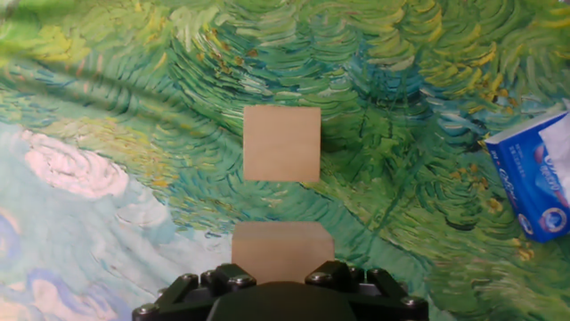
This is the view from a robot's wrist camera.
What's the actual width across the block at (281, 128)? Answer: ~0.060 m
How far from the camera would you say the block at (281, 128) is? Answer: ~0.311 m
